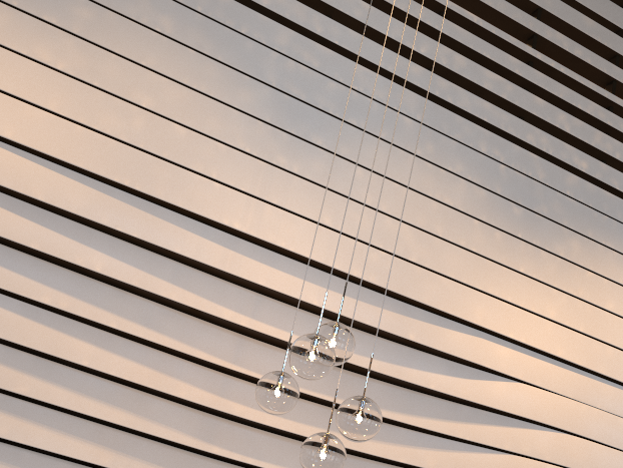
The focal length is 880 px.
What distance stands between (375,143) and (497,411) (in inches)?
57.0

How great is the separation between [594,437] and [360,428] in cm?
191

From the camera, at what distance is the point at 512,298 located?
4412 millimetres

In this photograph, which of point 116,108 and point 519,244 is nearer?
point 116,108

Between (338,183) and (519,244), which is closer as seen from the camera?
(338,183)

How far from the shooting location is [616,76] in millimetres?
5252

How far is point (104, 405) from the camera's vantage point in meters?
3.74

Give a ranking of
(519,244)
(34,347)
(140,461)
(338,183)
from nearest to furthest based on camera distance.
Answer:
(34,347) < (140,461) < (338,183) < (519,244)

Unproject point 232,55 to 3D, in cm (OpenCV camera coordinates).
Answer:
(-34, -78, 412)

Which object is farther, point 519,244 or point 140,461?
point 519,244

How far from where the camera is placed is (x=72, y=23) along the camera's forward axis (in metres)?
3.84

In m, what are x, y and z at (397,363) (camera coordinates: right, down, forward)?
(0.41, 0.61, 4.17)

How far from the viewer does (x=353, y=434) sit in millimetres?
3056

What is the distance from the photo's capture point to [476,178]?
178 inches

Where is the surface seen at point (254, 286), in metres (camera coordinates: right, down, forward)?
(-0.25, 0.23, 3.96)

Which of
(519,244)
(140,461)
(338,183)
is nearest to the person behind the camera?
(140,461)

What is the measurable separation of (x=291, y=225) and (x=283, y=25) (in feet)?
3.30

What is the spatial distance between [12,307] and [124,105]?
0.95 metres

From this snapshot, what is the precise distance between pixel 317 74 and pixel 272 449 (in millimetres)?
1767

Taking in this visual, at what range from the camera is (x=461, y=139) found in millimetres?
4549

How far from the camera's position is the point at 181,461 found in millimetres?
3940

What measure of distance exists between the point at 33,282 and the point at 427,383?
6.00 feet

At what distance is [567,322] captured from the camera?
452 cm
